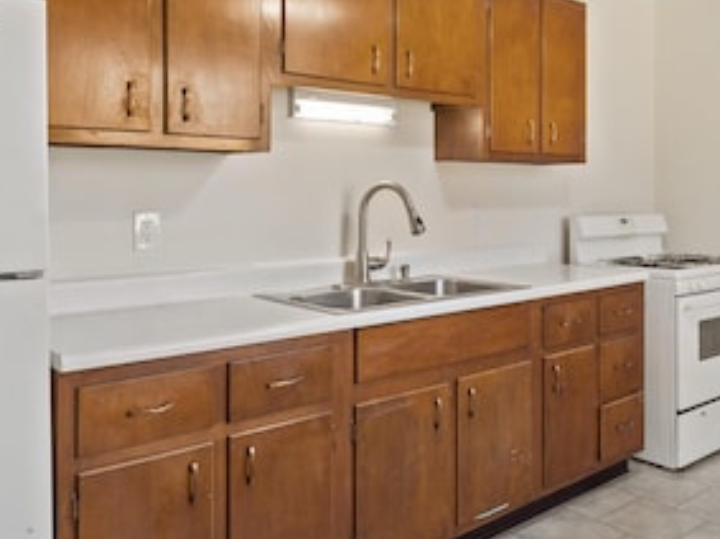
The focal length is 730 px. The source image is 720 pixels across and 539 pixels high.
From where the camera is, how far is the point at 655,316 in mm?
3273

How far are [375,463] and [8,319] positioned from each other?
1.14 meters

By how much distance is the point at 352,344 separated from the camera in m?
2.36

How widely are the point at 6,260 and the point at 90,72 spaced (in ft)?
2.16

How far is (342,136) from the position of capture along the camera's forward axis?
9.89ft

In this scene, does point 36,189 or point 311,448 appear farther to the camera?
point 311,448

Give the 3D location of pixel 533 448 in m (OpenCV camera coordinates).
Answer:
(0.68, 0.69, 2.85)

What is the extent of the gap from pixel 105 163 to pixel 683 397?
2549mm

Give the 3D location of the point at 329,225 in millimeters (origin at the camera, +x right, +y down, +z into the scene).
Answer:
(-102, -186, 3015)

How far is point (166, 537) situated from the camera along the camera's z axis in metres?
2.08

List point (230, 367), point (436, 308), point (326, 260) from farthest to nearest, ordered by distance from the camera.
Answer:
point (326, 260) > point (436, 308) > point (230, 367)

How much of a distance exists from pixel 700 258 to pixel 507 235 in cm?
116

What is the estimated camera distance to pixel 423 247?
328 centimetres

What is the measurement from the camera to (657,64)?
165 inches

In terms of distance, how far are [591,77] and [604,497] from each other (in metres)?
2.22

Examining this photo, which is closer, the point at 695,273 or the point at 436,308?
the point at 436,308

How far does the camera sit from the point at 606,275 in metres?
3.16

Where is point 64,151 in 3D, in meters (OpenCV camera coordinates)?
(-0.87, -0.37, 2.45)

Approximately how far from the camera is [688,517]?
2836 millimetres

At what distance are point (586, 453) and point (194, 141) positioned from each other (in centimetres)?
199

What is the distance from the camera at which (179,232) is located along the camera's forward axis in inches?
105

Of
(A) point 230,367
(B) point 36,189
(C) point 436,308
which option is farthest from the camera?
(C) point 436,308

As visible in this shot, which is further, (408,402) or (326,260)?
(326,260)
